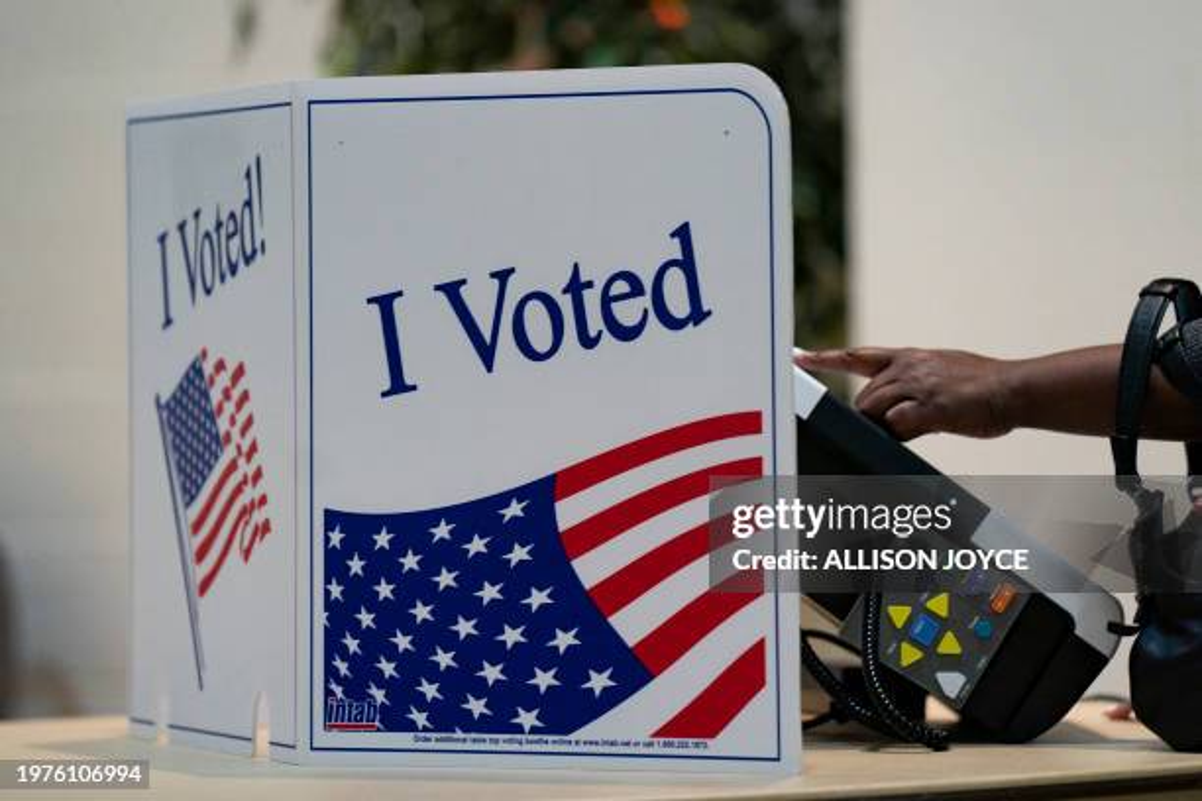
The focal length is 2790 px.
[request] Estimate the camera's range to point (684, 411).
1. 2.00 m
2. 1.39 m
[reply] 1
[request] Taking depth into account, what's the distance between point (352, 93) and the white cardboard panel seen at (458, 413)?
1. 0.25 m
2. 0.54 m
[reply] 1
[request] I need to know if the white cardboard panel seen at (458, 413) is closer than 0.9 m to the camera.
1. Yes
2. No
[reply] 2
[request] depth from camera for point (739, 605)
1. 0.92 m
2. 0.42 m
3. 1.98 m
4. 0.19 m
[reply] 3
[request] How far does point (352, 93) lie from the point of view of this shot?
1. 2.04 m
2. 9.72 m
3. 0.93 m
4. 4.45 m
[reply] 1
